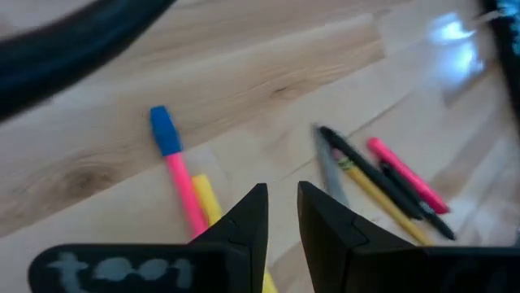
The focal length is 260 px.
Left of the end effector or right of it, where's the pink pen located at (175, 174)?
left

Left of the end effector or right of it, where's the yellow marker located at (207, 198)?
left

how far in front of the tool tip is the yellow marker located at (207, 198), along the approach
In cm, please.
2.8 centimetres

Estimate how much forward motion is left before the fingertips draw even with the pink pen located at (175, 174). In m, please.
0.026 metres

